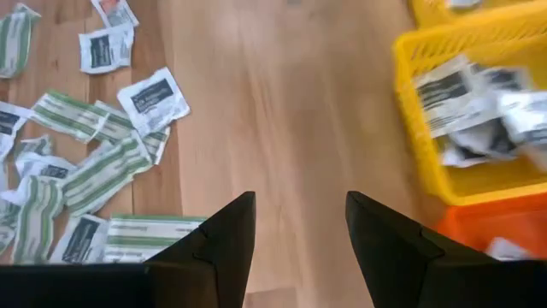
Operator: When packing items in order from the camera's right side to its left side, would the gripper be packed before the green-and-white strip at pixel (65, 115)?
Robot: yes
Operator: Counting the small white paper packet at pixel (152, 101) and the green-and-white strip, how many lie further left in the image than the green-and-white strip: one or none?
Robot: none
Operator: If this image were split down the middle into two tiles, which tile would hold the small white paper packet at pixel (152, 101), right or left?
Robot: left
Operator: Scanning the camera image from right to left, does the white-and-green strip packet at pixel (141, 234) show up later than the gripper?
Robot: yes
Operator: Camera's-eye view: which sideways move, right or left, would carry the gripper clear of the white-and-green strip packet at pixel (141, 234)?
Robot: right
